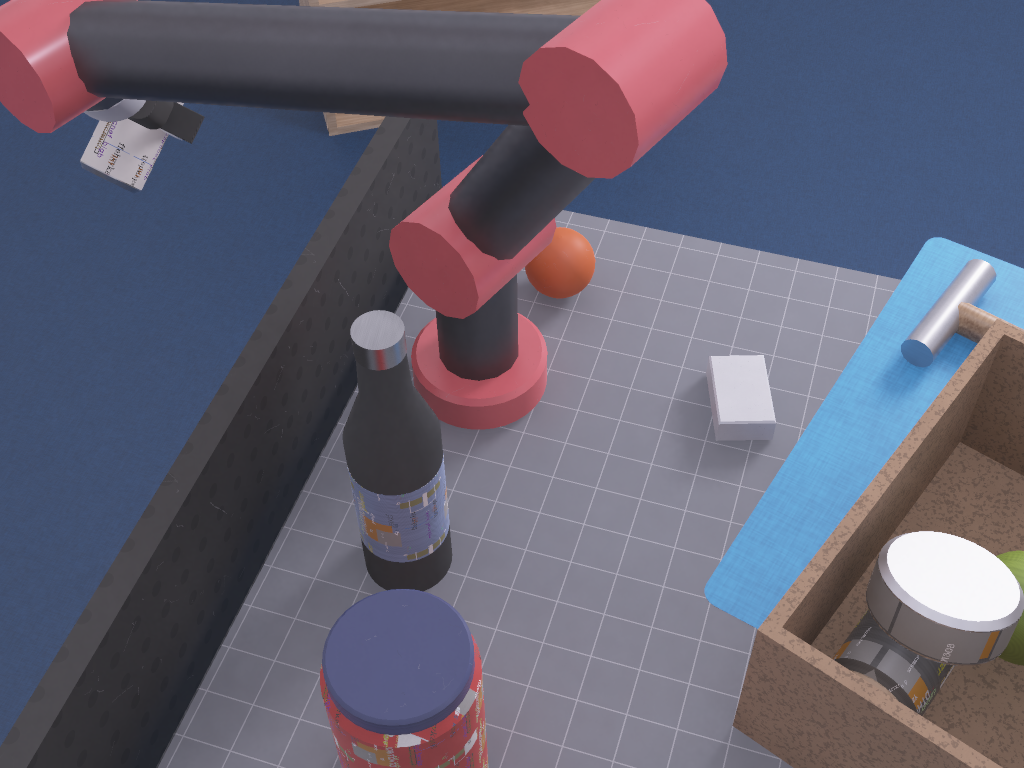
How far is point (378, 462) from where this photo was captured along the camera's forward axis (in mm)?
765

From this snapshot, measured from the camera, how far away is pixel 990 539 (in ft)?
2.923

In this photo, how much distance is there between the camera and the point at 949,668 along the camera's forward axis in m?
0.785

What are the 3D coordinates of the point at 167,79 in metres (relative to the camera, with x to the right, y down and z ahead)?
(-0.206, -0.182, 0.772)

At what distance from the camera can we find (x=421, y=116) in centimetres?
73.5

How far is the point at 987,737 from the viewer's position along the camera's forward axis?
79.8 centimetres

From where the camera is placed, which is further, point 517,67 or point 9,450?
point 9,450

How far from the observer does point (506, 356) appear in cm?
94.2

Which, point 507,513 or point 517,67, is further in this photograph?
point 507,513

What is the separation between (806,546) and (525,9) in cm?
186.0

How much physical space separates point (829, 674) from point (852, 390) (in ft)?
1.096

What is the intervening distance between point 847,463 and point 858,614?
5.01 inches

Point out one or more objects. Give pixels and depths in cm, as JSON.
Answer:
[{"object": "hammer", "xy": [953, 315], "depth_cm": 99.8}, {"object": "ball", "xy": [562, 265], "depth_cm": 100.8}]

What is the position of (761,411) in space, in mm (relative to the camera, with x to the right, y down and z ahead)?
(182, 20, 942)

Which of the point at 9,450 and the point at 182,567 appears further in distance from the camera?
the point at 9,450

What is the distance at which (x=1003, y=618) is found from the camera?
0.729 meters

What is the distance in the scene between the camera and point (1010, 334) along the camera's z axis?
33.70 inches

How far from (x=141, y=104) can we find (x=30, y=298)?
144.0cm
